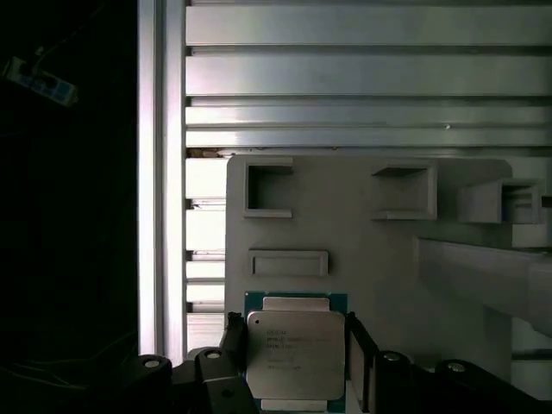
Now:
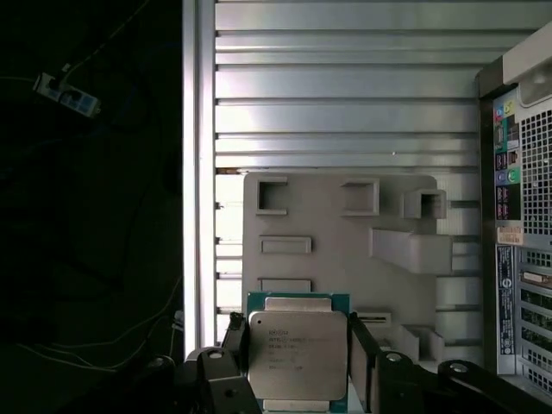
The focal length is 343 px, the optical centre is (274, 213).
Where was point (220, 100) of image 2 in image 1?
[193, 48]
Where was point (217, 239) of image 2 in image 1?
[189, 253]
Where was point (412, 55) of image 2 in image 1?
out of view
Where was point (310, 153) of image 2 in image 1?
[326, 127]
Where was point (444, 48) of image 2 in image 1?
out of view
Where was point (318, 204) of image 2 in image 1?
[338, 202]
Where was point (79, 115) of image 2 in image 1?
[55, 103]
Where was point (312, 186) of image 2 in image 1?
[329, 175]
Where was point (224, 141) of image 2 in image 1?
[199, 110]
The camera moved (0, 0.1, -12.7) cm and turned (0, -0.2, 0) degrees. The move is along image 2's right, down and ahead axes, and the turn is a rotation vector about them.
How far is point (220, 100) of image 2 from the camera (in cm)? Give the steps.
In image 1: (193, 48)
Lens distortion: small
With the camera's turn undone = (193, 48) rotated by (0, 0.2, 0) degrees = (194, 48)
Parallax in y = 48 - 100 = -52 px
Pixels from centre = 48 - 213 = -165 px
Depth = (focal length * move down - pixels from centre * move ahead) / parallax = (343 * 0.1 - (-165) * (-12.7)) / (-52) = (34.3 - 2095.5) / (-52) = -2061.2 / (-52) = 39.6 cm
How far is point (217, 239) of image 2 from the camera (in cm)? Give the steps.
In image 1: (189, 253)
Lens distortion: small
With the camera's turn undone = (189, 253) rotated by (0, 0.2, 0) degrees = (190, 253)
Parallax in x = 190 - 217 = -27 px
Pixels from centre = 190 - 274 = -84 px
Depth = (focal length * move right - pixels from centre * move ahead) / parallax = (343 * 0 - (-84) * (-12.7)) / (-27) = (0 - 1066.8) / (-27) = -1066.8 / (-27) = 39.5 cm
